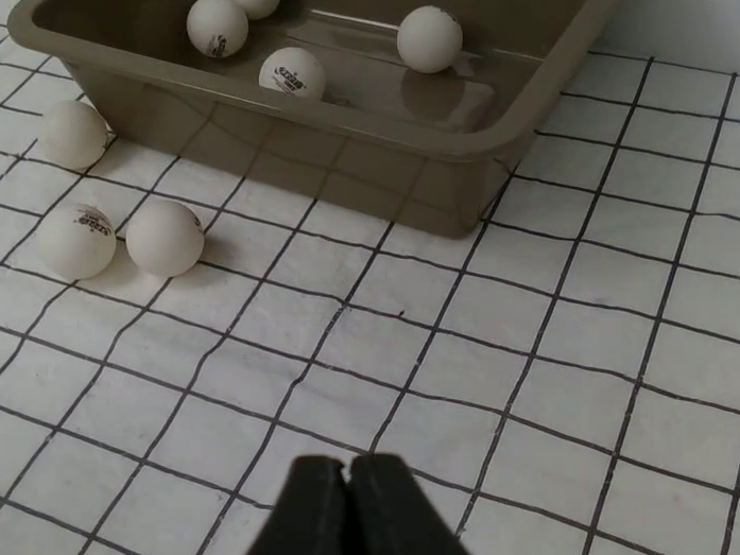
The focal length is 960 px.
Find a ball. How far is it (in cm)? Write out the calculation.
Location: (432, 31)
Endpoints: (429, 6), (429, 72)
Apparent span = 72 − 6 = 66 px
True span ≈ 4.0 cm
Depth = focal length × true span / apparent span = 960 × 4.0 / 66 = 58.2 cm
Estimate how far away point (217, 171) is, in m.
0.580
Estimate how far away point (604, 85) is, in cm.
59.6
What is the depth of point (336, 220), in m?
0.542
